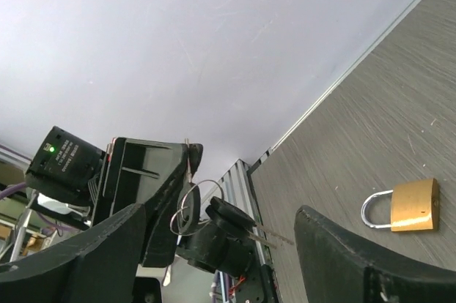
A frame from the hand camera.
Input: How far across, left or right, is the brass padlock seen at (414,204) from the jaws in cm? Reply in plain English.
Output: 23.3 centimetres to the right.
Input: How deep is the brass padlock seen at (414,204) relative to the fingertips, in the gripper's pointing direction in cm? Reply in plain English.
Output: 13.1 centimetres more.
